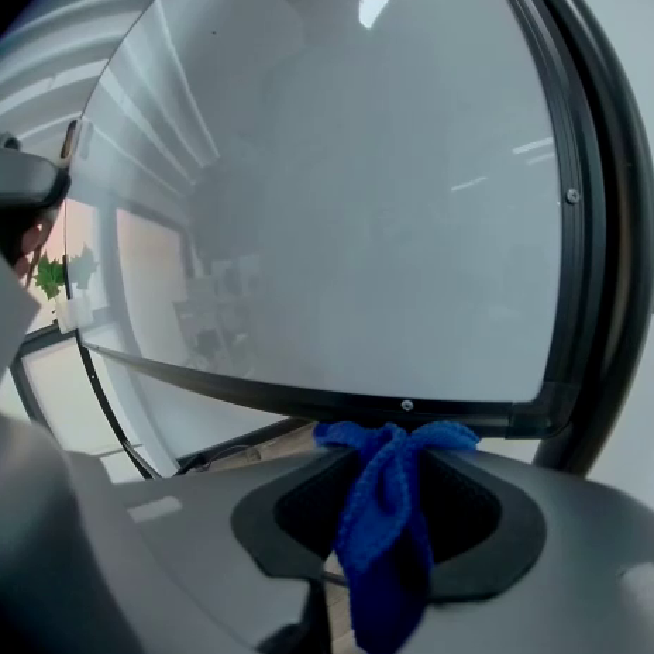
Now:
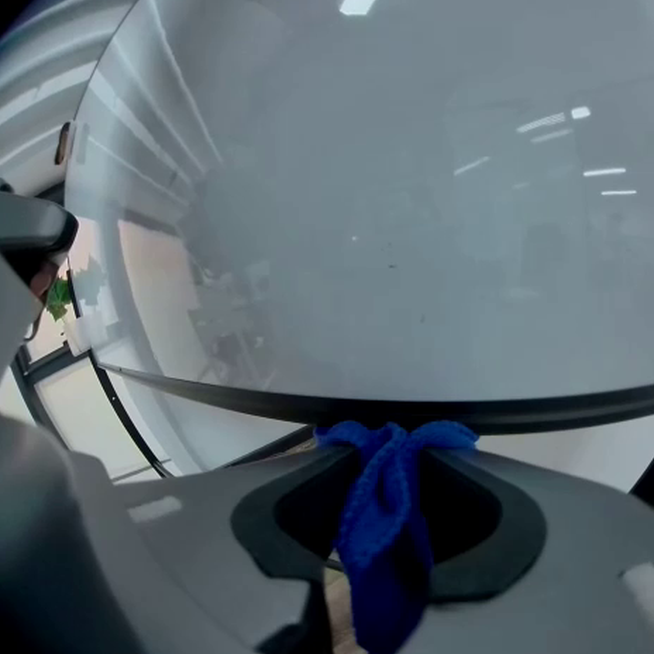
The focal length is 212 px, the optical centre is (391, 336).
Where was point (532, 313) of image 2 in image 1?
[239, 316]
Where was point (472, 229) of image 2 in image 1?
[207, 265]
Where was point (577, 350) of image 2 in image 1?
[275, 346]
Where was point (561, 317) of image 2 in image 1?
[256, 319]
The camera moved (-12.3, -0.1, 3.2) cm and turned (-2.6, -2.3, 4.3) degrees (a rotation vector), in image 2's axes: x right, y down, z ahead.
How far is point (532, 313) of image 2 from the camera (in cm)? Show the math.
Same point in image 1: (239, 316)
Lens distortion: too large to triangulate
Depth by eye ≈ 6.6 cm
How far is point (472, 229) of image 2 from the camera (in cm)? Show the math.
Same point in image 1: (207, 265)
Lens distortion: too large to triangulate
Depth by eye ≈ 6.1 cm
